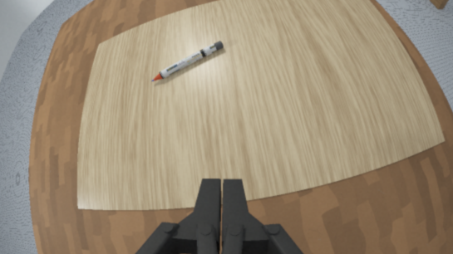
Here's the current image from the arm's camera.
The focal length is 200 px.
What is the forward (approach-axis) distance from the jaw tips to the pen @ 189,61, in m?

0.137 metres

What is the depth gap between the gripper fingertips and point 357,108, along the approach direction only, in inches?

3.0 inches

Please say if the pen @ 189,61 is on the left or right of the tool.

left

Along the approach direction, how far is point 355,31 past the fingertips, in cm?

15.2 centimetres

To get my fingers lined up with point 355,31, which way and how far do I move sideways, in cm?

right: 15.8 centimetres

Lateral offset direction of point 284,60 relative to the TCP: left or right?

right

